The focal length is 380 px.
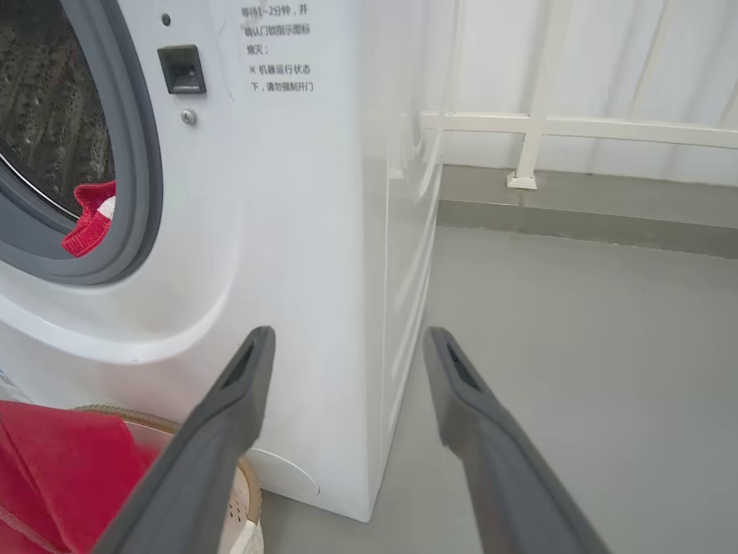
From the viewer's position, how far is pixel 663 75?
963mm

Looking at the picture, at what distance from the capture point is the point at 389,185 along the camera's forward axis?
0.222 m

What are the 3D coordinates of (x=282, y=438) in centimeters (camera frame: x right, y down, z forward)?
(-8.4, 15.6, 34.5)

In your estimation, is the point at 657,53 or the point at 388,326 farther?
the point at 657,53

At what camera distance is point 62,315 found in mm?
362

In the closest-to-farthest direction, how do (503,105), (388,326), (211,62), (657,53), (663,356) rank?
(211,62)
(388,326)
(663,356)
(657,53)
(503,105)

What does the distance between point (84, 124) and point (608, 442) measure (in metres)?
0.926

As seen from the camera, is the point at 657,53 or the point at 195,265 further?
the point at 657,53

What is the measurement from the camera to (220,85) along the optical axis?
0.188m

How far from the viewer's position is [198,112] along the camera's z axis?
20.1 cm

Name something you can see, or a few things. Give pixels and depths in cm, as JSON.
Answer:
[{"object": "white railing", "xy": [614, 131], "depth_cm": 98.1}]

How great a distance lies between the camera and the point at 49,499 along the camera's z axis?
0.251 metres

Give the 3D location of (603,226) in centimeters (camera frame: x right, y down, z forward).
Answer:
(56.7, -12.1, 96.7)

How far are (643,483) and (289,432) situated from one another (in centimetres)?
47.8

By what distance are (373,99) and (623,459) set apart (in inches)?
23.19

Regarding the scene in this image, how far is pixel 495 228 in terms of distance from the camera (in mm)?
1042

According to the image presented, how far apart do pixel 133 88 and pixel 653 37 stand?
46.07 inches

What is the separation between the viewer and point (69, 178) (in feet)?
1.737
